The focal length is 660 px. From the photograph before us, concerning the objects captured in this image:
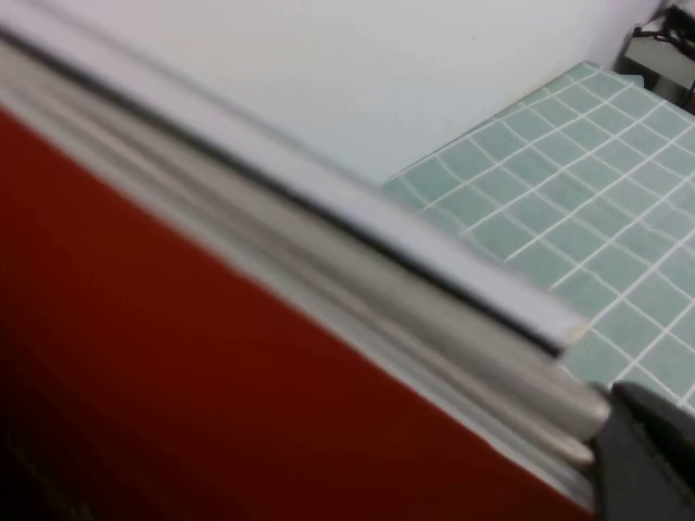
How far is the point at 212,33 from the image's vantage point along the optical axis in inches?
13.78

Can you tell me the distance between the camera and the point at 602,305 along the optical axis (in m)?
0.54

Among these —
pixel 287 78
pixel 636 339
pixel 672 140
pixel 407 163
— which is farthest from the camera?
pixel 672 140

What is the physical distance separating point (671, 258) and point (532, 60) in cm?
25.5

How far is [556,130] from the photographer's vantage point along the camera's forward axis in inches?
27.71

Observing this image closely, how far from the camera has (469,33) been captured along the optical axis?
1.848ft

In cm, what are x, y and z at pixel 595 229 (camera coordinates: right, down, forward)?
(22.2, -3.4, 60.0)

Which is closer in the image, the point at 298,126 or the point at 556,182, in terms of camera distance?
the point at 298,126

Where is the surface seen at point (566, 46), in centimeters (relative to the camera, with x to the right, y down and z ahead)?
(24.1, -24.8, 74.3)

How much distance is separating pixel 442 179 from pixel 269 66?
0.26 meters

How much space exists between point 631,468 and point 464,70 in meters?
0.55

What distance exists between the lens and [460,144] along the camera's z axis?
0.66m

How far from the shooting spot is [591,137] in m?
0.70

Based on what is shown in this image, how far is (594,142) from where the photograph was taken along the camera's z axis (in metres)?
0.70

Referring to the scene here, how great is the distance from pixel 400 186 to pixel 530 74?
0.23m

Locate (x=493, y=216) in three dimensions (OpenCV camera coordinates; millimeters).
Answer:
(129, -46, 594)

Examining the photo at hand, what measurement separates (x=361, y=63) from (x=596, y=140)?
340 millimetres

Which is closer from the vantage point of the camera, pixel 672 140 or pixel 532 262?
pixel 532 262

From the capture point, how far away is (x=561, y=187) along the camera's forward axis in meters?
0.64

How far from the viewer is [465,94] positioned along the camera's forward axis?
0.63 metres

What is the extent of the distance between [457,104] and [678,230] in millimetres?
234

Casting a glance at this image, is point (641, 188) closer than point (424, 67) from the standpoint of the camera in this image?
No

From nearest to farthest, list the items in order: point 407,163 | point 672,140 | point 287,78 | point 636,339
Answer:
point 287,78, point 636,339, point 407,163, point 672,140
